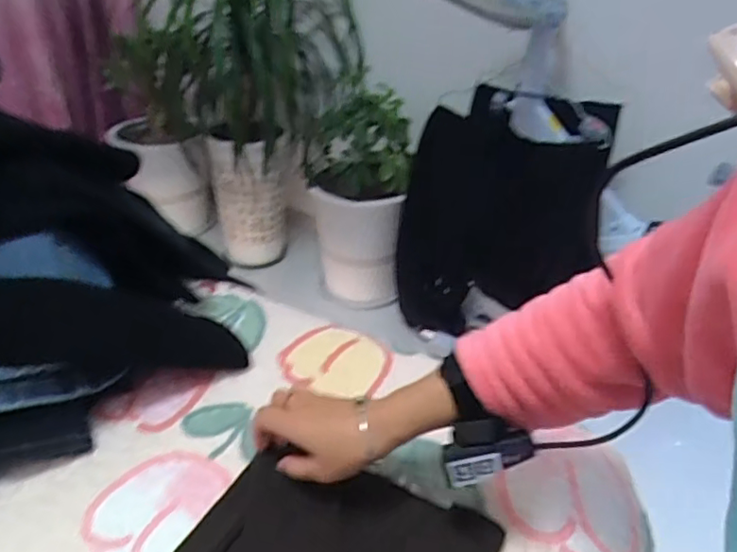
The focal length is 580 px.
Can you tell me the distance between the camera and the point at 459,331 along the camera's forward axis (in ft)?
5.136

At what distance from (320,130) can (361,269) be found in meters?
0.382

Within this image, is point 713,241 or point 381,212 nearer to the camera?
point 713,241

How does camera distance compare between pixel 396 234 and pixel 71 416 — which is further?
pixel 396 234

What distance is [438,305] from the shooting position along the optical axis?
60.29 inches

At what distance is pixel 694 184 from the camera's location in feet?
4.077

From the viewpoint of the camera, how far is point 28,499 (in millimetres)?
504

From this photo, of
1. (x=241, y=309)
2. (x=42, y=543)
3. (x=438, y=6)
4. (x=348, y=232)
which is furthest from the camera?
(x=348, y=232)

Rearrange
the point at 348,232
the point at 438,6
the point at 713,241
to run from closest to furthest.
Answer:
the point at 713,241
the point at 438,6
the point at 348,232

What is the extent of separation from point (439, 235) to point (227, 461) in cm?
106.2

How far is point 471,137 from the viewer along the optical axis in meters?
1.286

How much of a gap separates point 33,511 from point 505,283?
3.828 feet

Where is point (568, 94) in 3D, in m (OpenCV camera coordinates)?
(0.445, -0.405, 1.300)

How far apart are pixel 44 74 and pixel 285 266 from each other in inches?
35.30

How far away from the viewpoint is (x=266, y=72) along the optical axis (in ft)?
4.762

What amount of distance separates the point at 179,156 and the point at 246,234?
0.299 m

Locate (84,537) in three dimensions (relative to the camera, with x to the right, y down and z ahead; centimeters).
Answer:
(-23.2, 21.3, 47.7)

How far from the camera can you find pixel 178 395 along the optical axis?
0.603m

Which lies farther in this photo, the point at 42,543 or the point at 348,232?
the point at 348,232

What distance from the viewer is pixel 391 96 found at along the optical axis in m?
1.407

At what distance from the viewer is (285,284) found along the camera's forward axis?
1875 mm

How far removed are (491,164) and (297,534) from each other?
3.323 ft

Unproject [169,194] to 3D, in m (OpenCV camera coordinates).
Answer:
(-0.558, -0.229, 1.641)
